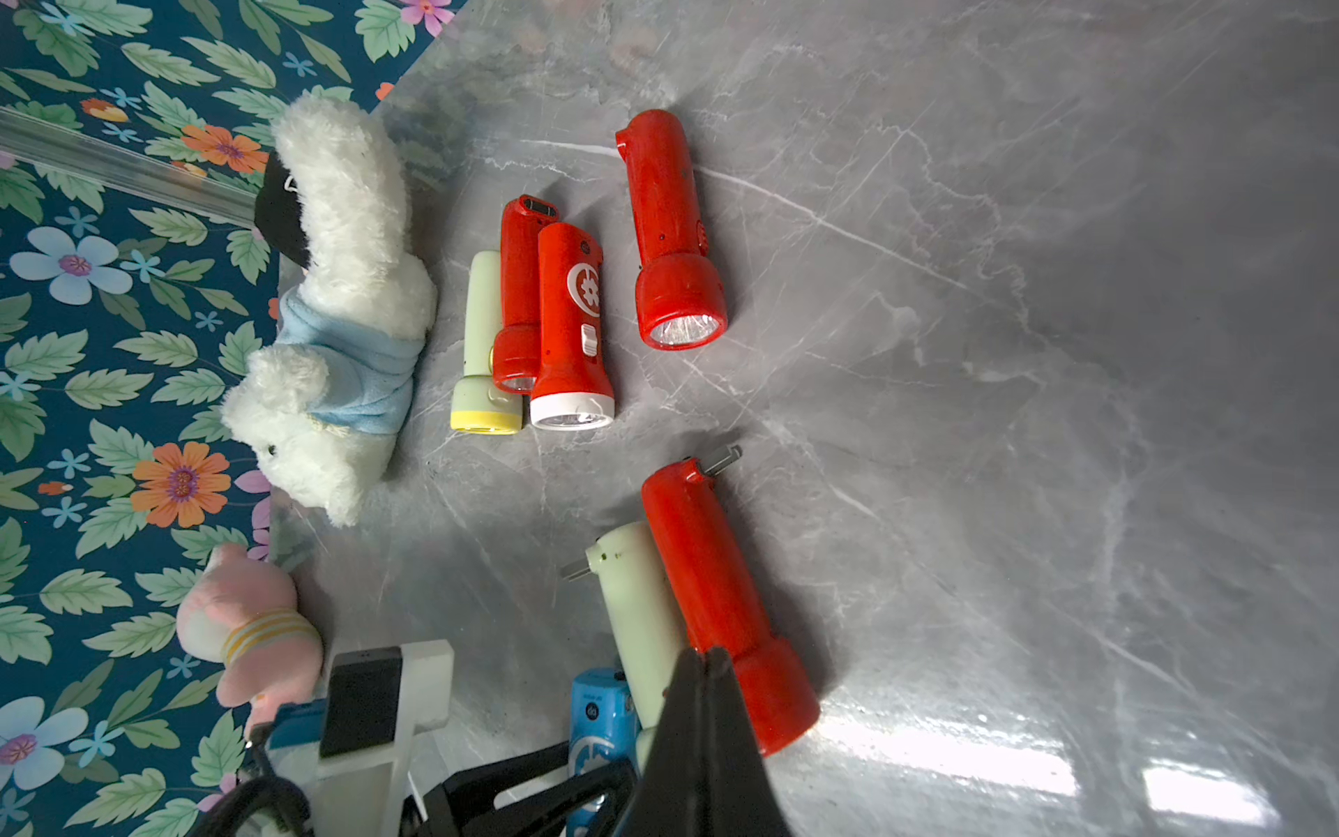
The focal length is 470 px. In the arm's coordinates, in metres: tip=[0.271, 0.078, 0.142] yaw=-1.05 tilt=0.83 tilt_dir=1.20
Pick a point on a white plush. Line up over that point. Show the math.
White plush: pixel (369, 286)
Going straight down, the gripper lands at: (870, 574)
Gap right in the image ≈ -0.335 m
Gap up in the image ≈ 0.171 m
Image right, in the arm's axes = (cos(yaw), sin(yaw)) = (cos(-1.05), sin(-1.05)) = (0.498, -0.867)
Image up, in the arm's axes = (-sin(yaw), cos(yaw)) = (0.867, 0.498)
Move = gap right * image right + gap up * image up = -0.335 * (0.498, -0.867) + 0.171 * (0.867, 0.498) = (-0.019, 0.376) m
Goal = tip + move = (0.271, 0.078) + (-0.019, 0.376) = (0.252, 0.454) m
Distance to move = sqrt((-0.019)^2 + 0.376^2) = 0.376 m
Lined up to begin with (within 0.02 m)? 0.376 >= 0.02, so no
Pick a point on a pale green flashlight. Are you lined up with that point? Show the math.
Pale green flashlight: pixel (485, 411)
Going straight down, the gripper lands at: (870, 574)
Gap right in the image ≈ -0.232 m
Gap up in the image ≈ 0.079 m
Image right, in the arm's axes = (cos(yaw), sin(yaw)) = (cos(-1.05), sin(-1.05)) = (0.498, -0.867)
Image up, in the arm's axes = (-sin(yaw), cos(yaw)) = (0.867, 0.498)
Move = gap right * image right + gap up * image up = -0.232 * (0.498, -0.867) + 0.079 * (0.867, 0.498) = (-0.047, 0.240) m
Goal = tip + move = (0.271, 0.078) + (-0.047, 0.240) = (0.224, 0.318) m
Distance to move = sqrt((-0.047)^2 + 0.240^2) = 0.245 m
Lined up (within 0.02 m)? 0.245 >= 0.02, so no
